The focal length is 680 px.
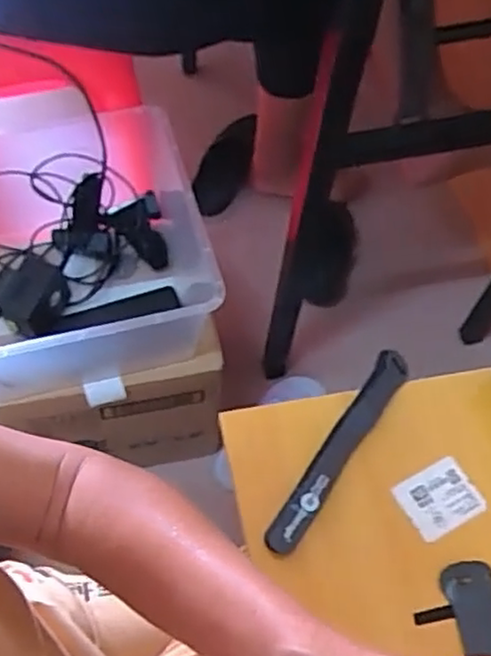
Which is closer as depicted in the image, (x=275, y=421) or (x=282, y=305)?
(x=275, y=421)

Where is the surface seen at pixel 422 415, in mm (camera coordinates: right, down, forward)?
(155, 77, 606)

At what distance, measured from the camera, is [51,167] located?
0.83 meters

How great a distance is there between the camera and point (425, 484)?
53.4 cm

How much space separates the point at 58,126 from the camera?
834 millimetres

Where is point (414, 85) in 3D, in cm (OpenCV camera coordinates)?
(21.1, -30.2, 90.4)

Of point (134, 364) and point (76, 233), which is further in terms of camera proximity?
point (76, 233)

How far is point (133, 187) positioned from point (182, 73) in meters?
0.63

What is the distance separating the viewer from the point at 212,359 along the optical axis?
812 millimetres

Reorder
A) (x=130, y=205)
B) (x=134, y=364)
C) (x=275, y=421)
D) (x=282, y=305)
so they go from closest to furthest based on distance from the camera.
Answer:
(x=275, y=421)
(x=134, y=364)
(x=130, y=205)
(x=282, y=305)

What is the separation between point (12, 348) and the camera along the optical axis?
25.34 inches

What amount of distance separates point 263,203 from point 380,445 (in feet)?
2.73

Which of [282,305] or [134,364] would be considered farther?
[282,305]

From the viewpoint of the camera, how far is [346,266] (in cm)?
123.4

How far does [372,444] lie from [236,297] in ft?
2.77

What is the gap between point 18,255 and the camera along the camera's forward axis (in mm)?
870

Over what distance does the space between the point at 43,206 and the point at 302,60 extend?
39.2 cm

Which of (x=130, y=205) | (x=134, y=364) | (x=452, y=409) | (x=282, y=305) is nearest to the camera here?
(x=452, y=409)

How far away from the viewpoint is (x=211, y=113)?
145.6 centimetres

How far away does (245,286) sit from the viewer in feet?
4.69

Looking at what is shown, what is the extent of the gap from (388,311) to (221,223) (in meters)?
0.39

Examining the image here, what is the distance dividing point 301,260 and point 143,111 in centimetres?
48.5

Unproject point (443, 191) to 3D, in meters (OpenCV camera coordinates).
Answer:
(0.358, -0.245, 1.290)
